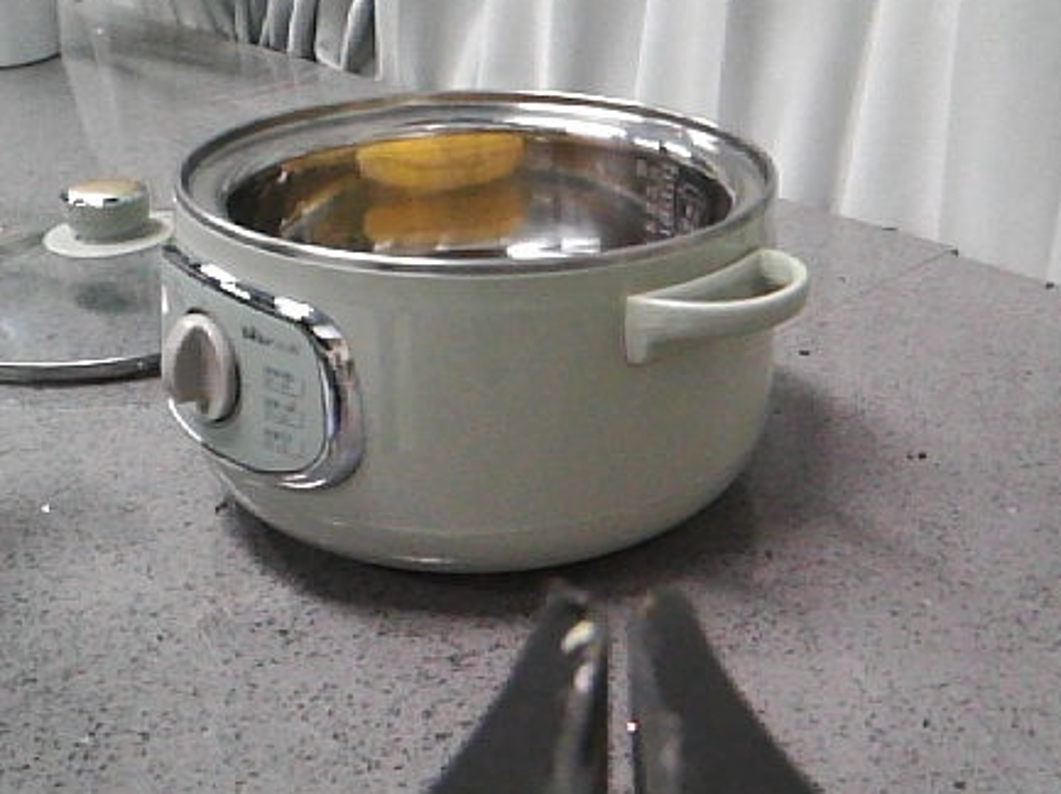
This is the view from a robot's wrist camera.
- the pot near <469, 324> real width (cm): 21.5
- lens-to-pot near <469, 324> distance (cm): 38.8
